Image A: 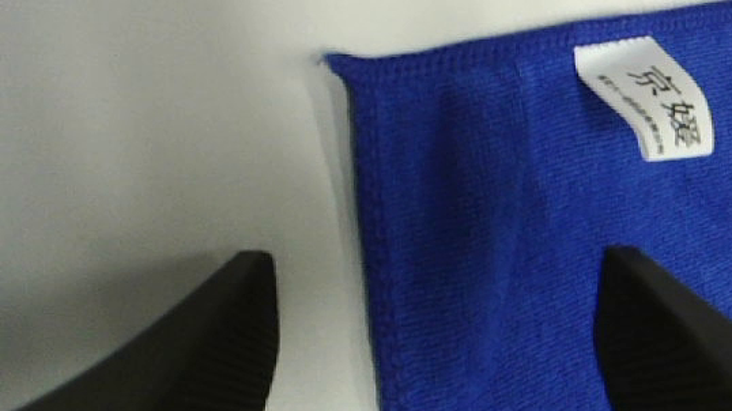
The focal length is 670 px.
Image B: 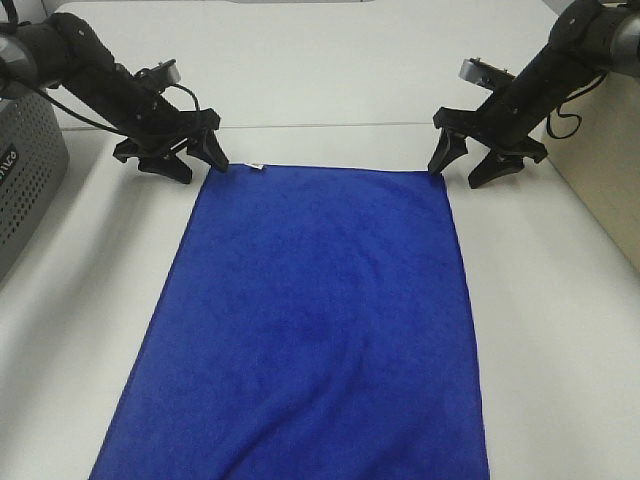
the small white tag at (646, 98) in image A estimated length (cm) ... 3.3
